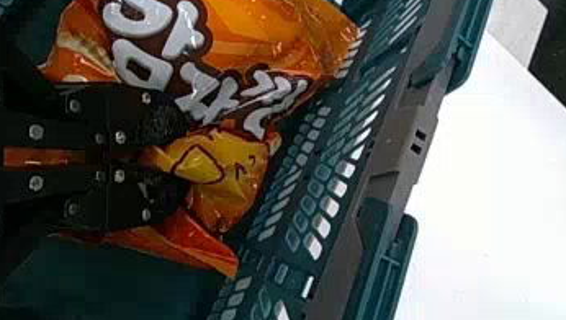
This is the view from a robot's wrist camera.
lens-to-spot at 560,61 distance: 1.6 m
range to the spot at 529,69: 1.5 m
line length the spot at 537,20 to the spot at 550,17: 0.1 m
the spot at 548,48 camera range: 1.6 m
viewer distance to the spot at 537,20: 1.5 m
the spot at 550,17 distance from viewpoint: 1.6 m
